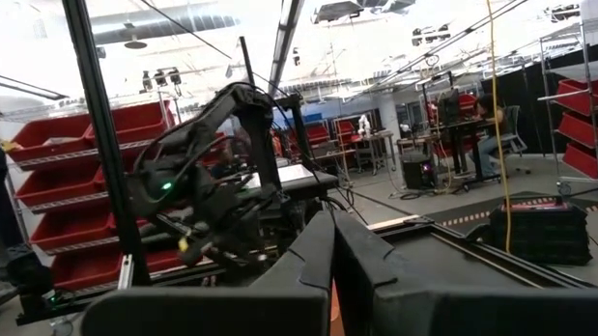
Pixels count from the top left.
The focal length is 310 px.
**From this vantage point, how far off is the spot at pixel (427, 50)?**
4.7 metres.

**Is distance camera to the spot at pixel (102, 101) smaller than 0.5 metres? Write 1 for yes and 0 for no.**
0

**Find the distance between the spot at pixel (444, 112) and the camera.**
3.8 metres.

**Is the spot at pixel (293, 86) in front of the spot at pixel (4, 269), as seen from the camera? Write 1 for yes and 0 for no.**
0

